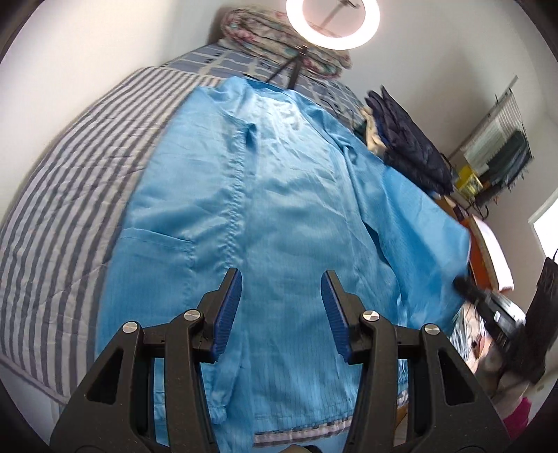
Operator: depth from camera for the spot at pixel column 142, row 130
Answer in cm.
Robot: 27.6 cm.
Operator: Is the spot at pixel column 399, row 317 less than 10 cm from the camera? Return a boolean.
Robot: False
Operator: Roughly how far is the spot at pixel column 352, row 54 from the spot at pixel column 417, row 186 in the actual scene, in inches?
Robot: 53.7 in.
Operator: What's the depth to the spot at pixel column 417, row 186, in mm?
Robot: 492 mm.
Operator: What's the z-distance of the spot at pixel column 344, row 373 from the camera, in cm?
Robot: 19.9 cm.
